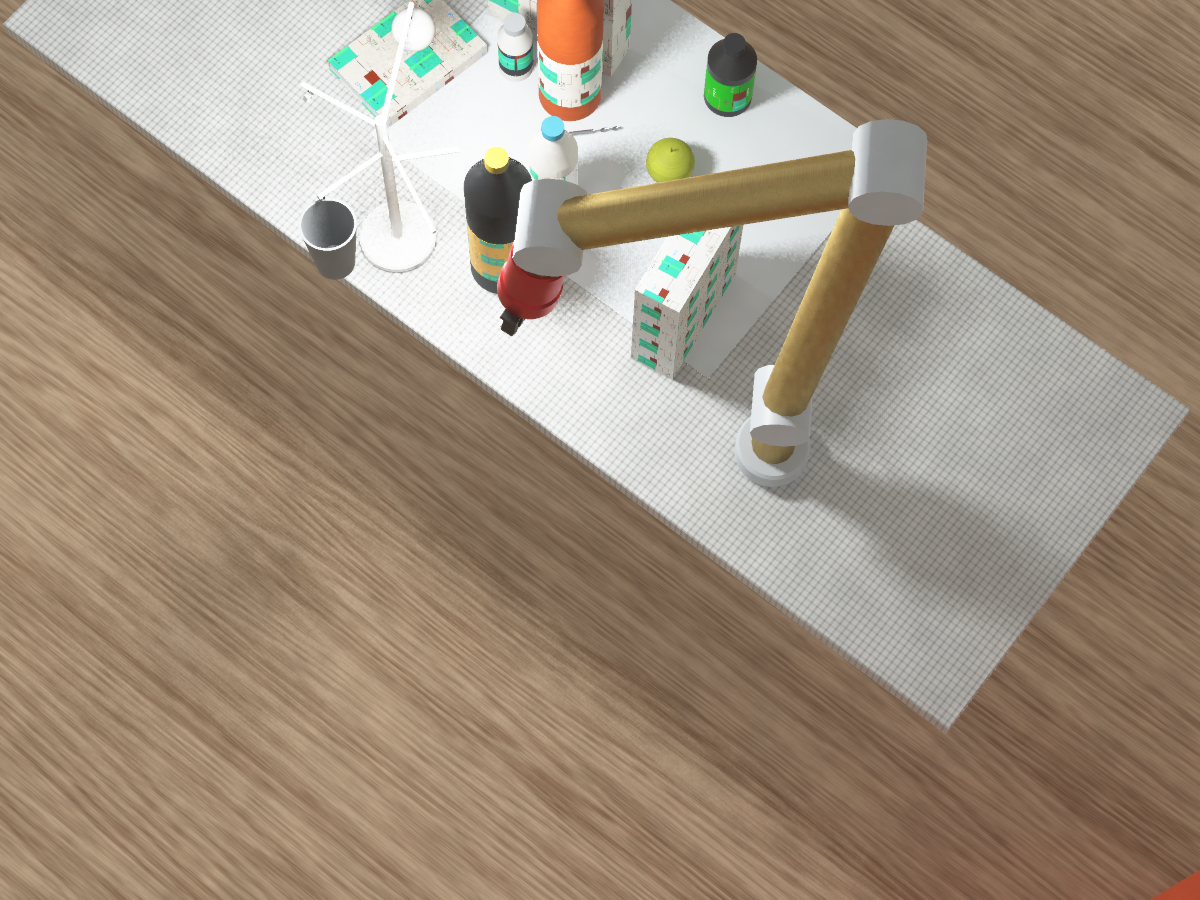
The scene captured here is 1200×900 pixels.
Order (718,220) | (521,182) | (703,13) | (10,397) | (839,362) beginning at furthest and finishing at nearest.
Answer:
(703,13) → (10,397) → (839,362) → (521,182) → (718,220)

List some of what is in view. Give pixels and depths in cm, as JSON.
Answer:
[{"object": "box", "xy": [681, 295], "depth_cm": 299.2}, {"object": "book", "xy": [416, 69], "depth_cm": 332.3}]

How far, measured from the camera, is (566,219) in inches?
100.14

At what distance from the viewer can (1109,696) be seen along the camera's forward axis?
373.6cm

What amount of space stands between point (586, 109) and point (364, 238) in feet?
1.174

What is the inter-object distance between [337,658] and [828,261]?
1.446 meters

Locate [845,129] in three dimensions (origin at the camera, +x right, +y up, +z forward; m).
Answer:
(0.341, 0.446, 3.326)

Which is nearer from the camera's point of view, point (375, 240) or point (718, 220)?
point (718, 220)

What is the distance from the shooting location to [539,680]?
3.733 m

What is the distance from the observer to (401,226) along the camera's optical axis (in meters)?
3.221

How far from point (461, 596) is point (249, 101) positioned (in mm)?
887

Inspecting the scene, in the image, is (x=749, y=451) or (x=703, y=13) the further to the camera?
(x=703, y=13)

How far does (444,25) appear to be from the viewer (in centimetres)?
334.8

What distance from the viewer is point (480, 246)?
122.42 inches

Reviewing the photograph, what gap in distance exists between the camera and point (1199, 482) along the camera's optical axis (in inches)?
152.12

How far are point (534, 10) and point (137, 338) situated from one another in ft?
3.318

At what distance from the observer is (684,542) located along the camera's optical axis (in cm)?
381.6

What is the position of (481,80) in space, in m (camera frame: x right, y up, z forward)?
(-0.166, 0.517, 3.346)
